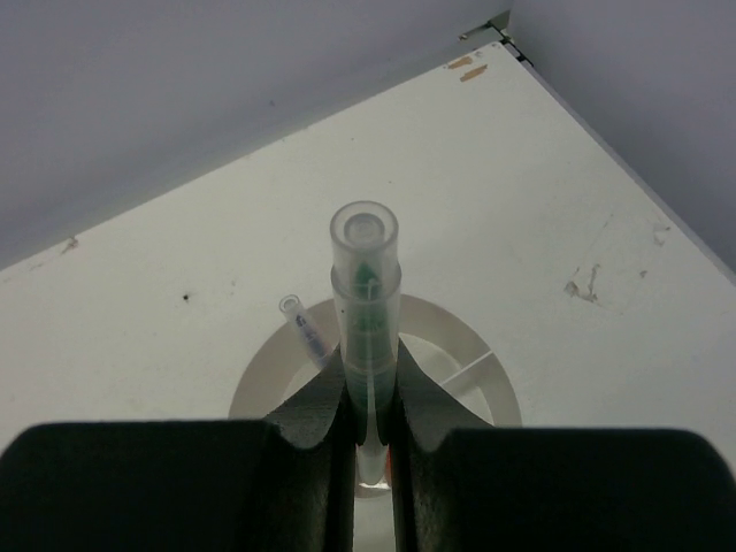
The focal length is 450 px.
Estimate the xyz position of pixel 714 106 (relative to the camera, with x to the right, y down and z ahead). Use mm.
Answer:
(247, -129, 327)

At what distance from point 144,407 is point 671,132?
46.6 centimetres

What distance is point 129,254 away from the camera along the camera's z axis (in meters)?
0.382

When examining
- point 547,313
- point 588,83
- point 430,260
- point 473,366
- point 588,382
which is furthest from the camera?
point 588,83

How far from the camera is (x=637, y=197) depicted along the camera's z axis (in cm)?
36.7

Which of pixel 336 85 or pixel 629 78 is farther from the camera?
pixel 336 85

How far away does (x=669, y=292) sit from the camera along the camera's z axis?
0.332m

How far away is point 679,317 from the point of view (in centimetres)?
32.4

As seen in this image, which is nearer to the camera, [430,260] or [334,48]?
[430,260]

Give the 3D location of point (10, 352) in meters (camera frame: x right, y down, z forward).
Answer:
(-0.290, 0.055, 0.354)

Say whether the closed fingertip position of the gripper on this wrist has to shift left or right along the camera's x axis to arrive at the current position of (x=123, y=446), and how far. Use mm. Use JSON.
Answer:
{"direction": "left", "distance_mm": 17}

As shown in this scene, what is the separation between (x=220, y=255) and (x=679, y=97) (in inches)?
15.20

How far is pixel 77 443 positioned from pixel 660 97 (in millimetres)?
446

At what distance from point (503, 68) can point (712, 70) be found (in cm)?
17.5

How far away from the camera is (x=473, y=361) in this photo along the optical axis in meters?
0.233

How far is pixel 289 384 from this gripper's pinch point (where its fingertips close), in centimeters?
11.4

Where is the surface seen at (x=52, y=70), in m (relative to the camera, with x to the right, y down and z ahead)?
(-0.231, -0.151, 0.318)

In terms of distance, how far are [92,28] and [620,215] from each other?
41.4 cm

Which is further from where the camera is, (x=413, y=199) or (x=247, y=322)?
(x=413, y=199)

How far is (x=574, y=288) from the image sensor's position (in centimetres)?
34.0

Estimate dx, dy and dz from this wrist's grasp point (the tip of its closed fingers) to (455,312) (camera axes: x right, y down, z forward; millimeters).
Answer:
(60, 4, 190)

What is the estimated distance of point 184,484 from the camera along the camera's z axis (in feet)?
0.103

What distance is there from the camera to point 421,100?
1.401 ft

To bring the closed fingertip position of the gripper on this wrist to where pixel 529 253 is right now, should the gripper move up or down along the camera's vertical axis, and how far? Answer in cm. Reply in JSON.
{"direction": "up", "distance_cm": 4.1}

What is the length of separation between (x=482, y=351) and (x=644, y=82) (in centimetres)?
29.7

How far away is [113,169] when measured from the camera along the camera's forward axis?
0.403 metres

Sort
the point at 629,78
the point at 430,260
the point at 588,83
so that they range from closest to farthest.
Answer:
the point at 430,260, the point at 629,78, the point at 588,83
